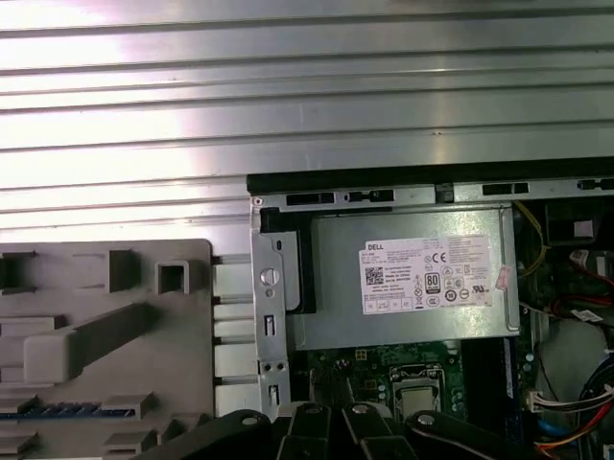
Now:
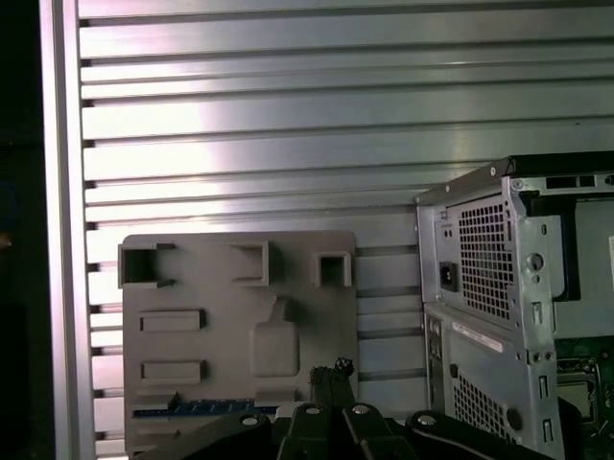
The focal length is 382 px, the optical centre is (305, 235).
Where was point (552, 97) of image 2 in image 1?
[409, 108]
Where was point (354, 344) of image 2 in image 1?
[208, 350]
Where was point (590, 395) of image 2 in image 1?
[434, 400]
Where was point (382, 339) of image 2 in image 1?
[237, 345]
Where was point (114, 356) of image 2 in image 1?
out of view
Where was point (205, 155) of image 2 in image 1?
[69, 167]
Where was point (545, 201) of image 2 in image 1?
[282, 218]
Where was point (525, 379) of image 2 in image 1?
[259, 387]
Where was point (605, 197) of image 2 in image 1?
[351, 213]
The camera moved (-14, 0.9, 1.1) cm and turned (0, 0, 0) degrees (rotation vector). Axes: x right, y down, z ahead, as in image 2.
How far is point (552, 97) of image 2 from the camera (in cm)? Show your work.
In image 1: (409, 108)
Lens distortion: small
With the camera's turn undone = (409, 108) rotated by (0, 0, 0) degrees = (409, 108)
Shift in x = 409 - 552 = -143 px
Pixels from centre = 409 - 305 = 104 px
Depth = (focal length * move right - pixels from centre * move ahead) / shift = (382 * (-14) - 104 * 1.1) / (-143) = (-5348 - 114.4) / (-143) = -5462.4 / (-143) = 38.2 cm
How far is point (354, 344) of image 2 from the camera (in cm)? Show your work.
In image 1: (208, 350)
Lens distortion: small
With the camera's turn undone = (208, 350) rotated by (0, 0, 0) degrees = (208, 350)
Shift in x = 208 - 354 = -146 px
Pixels from centre = 208 - 305 = -97 px
Depth = (focal length * move right - pixels from centre * move ahead) / shift = (382 * (-14) - (-97) * 1.1) / (-146) = (-5348 - (-106.7)) / (-146) = -5241.3 / (-146) = 35.9 cm
